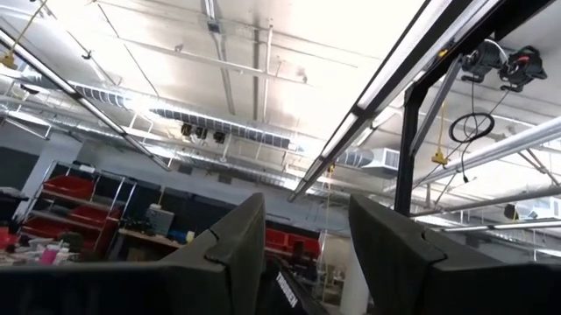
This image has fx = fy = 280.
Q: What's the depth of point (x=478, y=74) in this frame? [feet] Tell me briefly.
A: I'd say 7 feet.
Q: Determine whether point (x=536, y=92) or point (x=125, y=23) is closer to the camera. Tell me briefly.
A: It looks like point (x=536, y=92) is nearer.
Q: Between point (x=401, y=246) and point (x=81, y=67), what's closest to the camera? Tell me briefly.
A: Point (x=401, y=246) is in front.
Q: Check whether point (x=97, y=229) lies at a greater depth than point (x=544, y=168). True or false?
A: True
